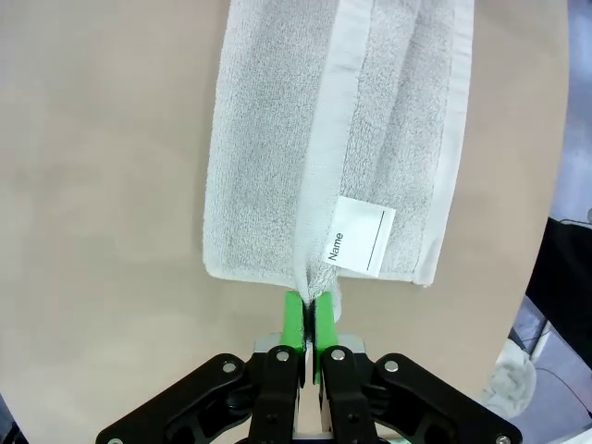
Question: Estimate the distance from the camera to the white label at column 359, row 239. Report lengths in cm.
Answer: 23 cm.

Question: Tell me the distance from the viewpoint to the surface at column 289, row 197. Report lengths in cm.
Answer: 22 cm.

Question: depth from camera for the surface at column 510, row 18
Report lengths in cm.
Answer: 19 cm.

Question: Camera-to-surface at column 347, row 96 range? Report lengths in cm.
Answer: 20 cm.

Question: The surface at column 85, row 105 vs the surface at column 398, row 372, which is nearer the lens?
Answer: The surface at column 398, row 372.

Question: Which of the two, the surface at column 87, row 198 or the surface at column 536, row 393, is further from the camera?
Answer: The surface at column 536, row 393.

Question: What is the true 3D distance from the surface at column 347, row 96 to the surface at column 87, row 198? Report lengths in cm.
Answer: 20 cm.

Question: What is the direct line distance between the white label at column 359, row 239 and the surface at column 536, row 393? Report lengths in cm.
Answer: 223 cm.

